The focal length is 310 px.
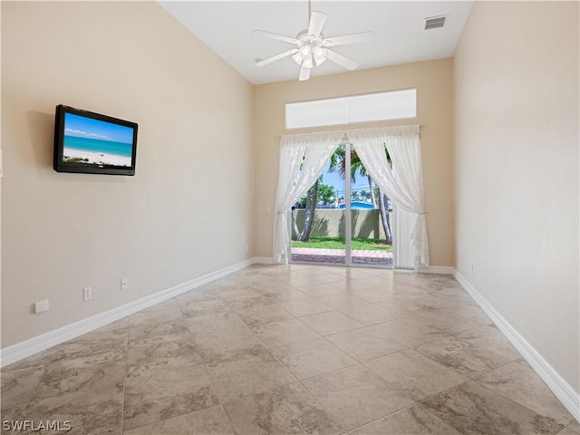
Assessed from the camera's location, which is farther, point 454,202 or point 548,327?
point 454,202

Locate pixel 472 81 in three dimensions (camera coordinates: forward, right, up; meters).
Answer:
(3.91, 2.33, 1.74)

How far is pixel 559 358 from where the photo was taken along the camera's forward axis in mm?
1903

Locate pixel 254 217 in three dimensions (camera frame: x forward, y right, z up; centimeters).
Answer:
(638, -74, -1)

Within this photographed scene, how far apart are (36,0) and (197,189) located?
101 inches

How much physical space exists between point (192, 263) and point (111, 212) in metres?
1.56

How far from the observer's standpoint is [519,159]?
248 centimetres

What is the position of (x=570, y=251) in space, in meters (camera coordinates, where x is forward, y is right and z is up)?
(1.78, 1.63, -0.20)

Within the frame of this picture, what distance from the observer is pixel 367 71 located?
5.66m

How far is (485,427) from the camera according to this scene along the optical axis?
163 cm

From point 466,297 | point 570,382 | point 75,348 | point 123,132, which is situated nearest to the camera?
point 570,382

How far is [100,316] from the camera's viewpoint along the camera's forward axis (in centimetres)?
307

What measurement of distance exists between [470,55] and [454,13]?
0.62m

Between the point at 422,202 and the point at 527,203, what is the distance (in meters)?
3.08

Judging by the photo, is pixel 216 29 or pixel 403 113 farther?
pixel 403 113

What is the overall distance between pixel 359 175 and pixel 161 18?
3.97m

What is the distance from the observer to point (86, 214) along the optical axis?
9.58ft

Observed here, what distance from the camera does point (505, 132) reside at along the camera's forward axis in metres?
2.80

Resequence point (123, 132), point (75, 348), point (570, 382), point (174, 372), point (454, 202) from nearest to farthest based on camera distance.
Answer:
point (570, 382) < point (174, 372) < point (75, 348) < point (123, 132) < point (454, 202)

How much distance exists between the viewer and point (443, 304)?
3.68 m

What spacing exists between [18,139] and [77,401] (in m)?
1.97

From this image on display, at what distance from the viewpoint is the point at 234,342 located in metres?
2.70
